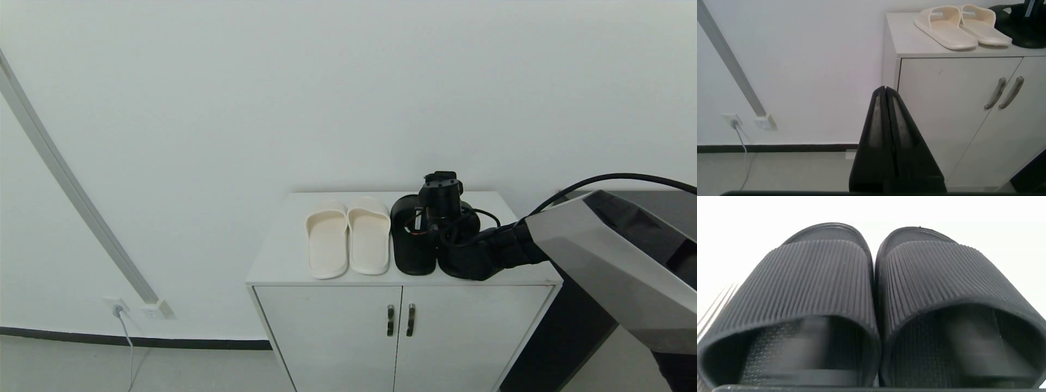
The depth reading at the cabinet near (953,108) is 0.48 meters.
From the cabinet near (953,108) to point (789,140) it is 0.91 meters.
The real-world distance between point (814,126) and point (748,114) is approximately 0.33 meters.
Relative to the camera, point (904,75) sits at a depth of 0.40 meters.
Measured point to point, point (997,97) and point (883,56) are 0.41 meters apart.
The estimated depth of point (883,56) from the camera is 0.70 meters.
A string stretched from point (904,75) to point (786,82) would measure 0.58 meters.
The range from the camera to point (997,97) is 0.45 meters.
